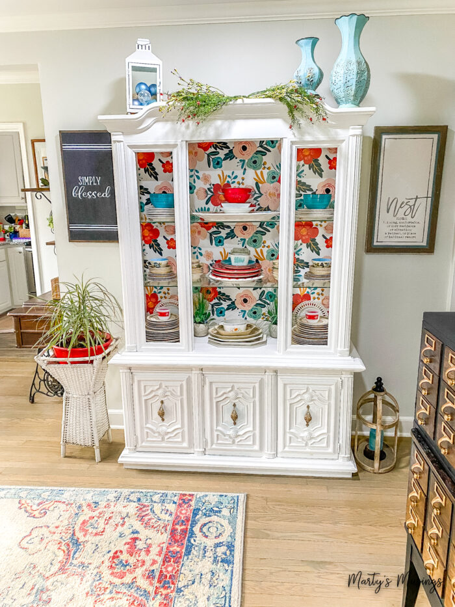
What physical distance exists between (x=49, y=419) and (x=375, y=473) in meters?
2.29

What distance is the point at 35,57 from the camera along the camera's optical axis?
2807mm

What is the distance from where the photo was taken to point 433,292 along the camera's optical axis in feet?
9.53

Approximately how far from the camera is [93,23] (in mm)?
2705

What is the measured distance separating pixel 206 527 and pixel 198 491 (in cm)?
30

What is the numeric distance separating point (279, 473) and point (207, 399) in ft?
2.03

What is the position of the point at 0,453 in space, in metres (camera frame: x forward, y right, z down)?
(2.96, -1.46, 0.96)

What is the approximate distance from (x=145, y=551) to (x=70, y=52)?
2789 mm

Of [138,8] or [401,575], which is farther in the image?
[138,8]

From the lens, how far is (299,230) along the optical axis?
251 cm

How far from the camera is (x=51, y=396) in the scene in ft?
12.2

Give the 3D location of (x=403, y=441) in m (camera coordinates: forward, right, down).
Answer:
(3.10, 1.19, 0.93)

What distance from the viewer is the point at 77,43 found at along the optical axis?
276 cm

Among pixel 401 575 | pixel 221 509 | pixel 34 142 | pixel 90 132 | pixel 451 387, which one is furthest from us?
pixel 34 142

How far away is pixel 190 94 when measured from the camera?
2281 mm

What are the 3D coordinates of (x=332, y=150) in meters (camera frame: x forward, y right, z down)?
(2.39, 0.54, -0.79)

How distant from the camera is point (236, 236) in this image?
2797mm

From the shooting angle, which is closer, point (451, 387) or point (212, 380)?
point (451, 387)

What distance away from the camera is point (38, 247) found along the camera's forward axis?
582 centimetres

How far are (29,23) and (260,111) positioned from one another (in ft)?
5.20

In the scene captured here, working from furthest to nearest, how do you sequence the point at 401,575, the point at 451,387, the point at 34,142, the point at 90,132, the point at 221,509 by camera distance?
the point at 34,142, the point at 90,132, the point at 221,509, the point at 401,575, the point at 451,387

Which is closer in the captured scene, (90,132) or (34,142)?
(90,132)

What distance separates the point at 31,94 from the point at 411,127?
4531 millimetres
